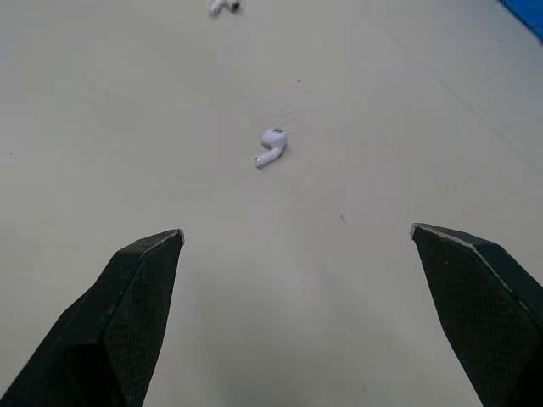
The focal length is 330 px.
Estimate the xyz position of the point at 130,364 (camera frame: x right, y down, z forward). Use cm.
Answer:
(-2.8, 3.1, 6.5)

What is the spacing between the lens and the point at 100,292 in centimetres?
6.4

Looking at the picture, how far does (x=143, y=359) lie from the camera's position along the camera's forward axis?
0.071m

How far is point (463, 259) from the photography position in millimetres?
76

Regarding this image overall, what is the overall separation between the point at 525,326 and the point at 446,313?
0.026 meters

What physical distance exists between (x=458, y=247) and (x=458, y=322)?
0.018 m

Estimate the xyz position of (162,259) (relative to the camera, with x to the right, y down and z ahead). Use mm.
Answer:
(-28, 14, 86)

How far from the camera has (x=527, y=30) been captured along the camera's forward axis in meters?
0.421

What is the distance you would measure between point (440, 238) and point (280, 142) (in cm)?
15.7

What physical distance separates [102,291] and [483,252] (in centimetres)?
8.0

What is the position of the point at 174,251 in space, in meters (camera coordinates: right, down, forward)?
(-0.028, 0.013, 0.098)

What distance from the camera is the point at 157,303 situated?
8.1 cm

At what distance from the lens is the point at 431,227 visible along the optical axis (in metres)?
0.094

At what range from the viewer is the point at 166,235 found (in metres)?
0.097

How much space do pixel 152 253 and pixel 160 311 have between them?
1.6cm

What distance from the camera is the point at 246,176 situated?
0.215m

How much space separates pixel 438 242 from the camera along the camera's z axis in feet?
0.286
